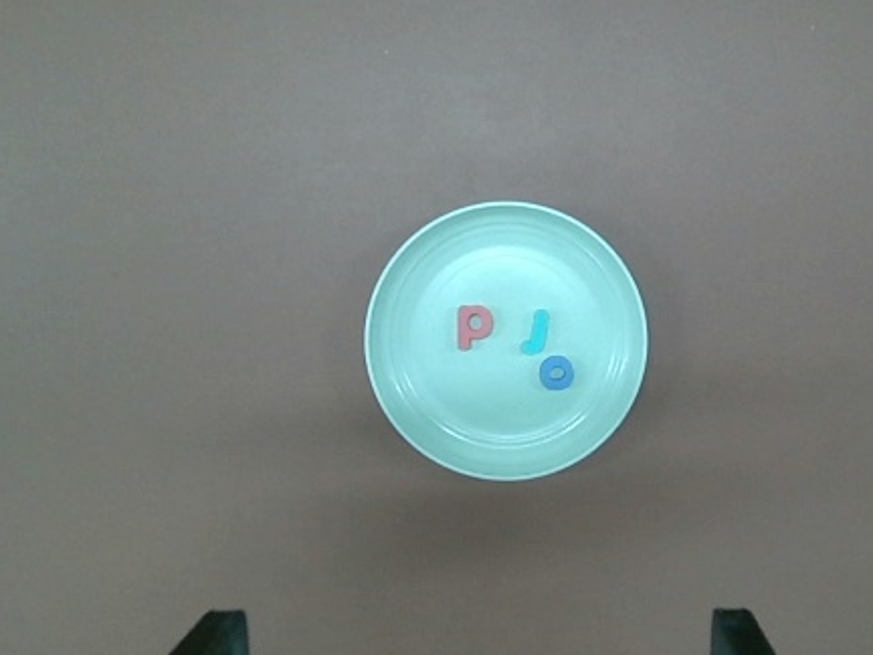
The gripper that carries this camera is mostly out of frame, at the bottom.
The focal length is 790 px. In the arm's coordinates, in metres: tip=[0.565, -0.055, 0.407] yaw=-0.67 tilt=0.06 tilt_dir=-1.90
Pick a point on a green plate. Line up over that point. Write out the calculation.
Green plate: pixel (506, 330)
Spot straight below the gripper: (505, 334)
Gap right in the picture ≈ 0.000 m
Gap up in the picture ≈ 0.003 m
Picture right, in the arm's axes = (cos(yaw), sin(yaw)) = (cos(-0.67), sin(-0.67)) = (0.784, -0.621)
Picture up, in the arm's axes = (-sin(yaw), cos(yaw)) = (0.621, 0.784)
Move = gap right * picture right + gap up * picture up = 0.000 * (0.784, -0.621) + 0.003 * (0.621, 0.784) = (0.002, 0.002) m
Goal = tip + move = (0.565, -0.055) + (0.002, 0.002) = (0.567, -0.053) m
Length of the move = sqrt(0.002^2 + 0.002^2) = 0.003 m
Lined up to begin with (within 0.02 m)? 0.003 < 0.02, so yes
